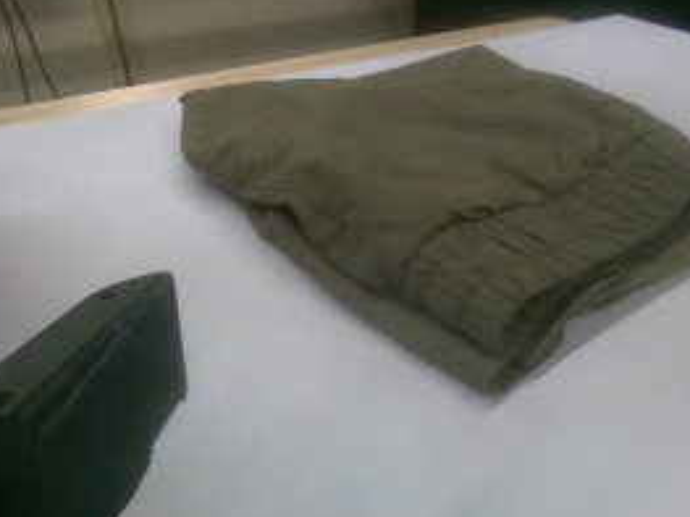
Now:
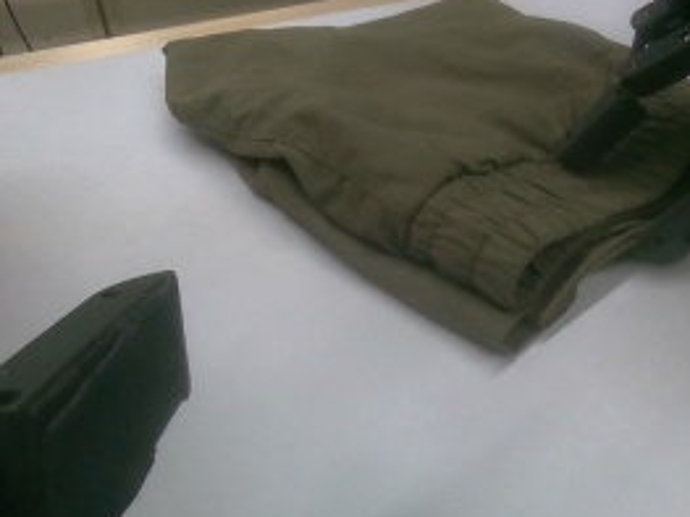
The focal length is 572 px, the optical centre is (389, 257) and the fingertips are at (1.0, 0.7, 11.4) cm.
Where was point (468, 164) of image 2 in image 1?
[462, 211]
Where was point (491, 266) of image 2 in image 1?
[478, 316]
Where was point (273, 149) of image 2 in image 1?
[279, 197]
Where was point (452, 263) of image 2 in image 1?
[443, 310]
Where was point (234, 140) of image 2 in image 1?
[243, 187]
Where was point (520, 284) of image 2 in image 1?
[507, 329]
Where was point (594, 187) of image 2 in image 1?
[584, 231]
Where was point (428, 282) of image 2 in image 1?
[422, 324]
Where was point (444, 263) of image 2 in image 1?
[436, 309]
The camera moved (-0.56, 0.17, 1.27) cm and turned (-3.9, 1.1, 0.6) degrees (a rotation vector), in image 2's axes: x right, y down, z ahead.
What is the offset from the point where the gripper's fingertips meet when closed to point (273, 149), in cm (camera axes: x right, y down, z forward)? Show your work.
In image 1: (279, 197)
Lens distortion: small
Corrected for the turn = (279, 197) rotated by (3.9, -1.1, -0.6) degrees = (266, 158)
Parallax in y = 158 - 149 = 9 px, too small to triangulate
Estimated depth ≈ 24.7 cm
Right of the camera = (x - centre x) * depth / focal length = (273 - 389) * 24.7 / 572 = -5.0 cm
Down from the camera = (y - centre y) * depth / focal length = (149 - 257) * 24.7 / 572 = -4.7 cm
Offset = (right, down, depth) - fingertips = (-5.0, -4.7, 24.7) - (1.0, 0.7, 11.4) = (-6.0, -5.4, 13.3) cm
Between the fingers? no
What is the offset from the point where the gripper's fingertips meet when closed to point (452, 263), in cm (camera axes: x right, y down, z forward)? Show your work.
In image 1: (443, 310)
Lens distortion: small
Corrected for the turn = (443, 310) rotated by (3.9, -1.1, -0.6) degrees = (432, 270)
Parallax in x = 432 - 452 = -20 px
Pixels from centre = 432 - 389 = 43 px
Depth = (focal length * move right - pixels from centre * move ahead) / parallax = (572 * (-0.56) - 43 * 1.27) / (-20) = (-320.32 - 54.61) / (-20) = -374.93 / (-20) = 18.7 cm
Right of the camera = (x - centre x) * depth / focal length = (452 - 389) * 18.7 / 572 = 2.1 cm
Down from the camera = (y - centre y) * depth / focal length = (263 - 257) * 18.7 / 572 = 0.2 cm
Offset = (right, down, depth) - fingertips = (2.1, 0.2, 18.7) - (1.0, 0.7, 11.4) = (1.1, -0.5, 7.3) cm
Between the fingers? no
